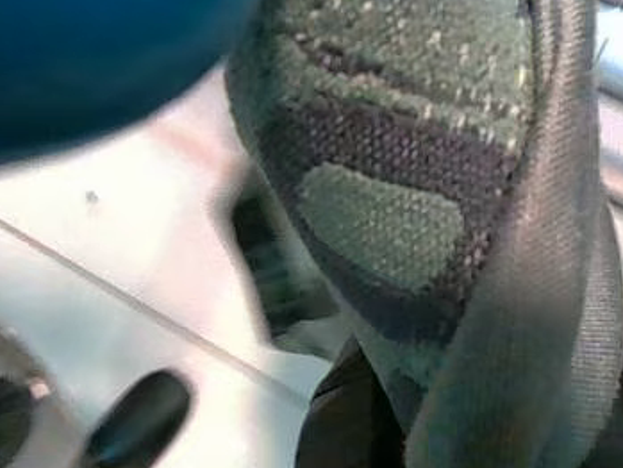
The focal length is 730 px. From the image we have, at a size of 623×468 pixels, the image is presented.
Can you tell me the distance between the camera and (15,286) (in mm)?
767

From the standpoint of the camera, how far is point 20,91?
0.091m

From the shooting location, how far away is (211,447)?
692 millimetres

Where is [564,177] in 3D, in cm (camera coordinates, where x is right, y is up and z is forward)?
(2.0, 0.4, 5.5)

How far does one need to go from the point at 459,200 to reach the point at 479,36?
0.013 m

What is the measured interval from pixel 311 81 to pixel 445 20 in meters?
0.011

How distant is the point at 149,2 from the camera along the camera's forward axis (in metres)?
0.086

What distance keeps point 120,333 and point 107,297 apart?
4.0cm

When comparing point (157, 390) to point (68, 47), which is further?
point (157, 390)

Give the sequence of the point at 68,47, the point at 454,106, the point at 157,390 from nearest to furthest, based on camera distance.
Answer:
1. the point at 454,106
2. the point at 68,47
3. the point at 157,390

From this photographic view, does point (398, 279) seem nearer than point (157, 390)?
Yes

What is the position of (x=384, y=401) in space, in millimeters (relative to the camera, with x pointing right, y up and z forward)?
(7, -17, 73)

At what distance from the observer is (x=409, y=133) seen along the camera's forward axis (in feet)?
0.179

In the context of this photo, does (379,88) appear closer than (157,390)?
Yes

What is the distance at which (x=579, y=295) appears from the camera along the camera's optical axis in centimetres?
5.8

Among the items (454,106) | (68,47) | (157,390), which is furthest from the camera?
(157,390)

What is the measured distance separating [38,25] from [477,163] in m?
0.059

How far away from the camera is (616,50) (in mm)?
759

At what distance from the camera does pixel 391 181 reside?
0.056 m

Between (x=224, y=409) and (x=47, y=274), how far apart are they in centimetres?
23.2

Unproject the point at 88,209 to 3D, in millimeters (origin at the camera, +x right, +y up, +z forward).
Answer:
(-230, 27, 785)

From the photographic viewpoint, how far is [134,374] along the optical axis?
2.369 feet
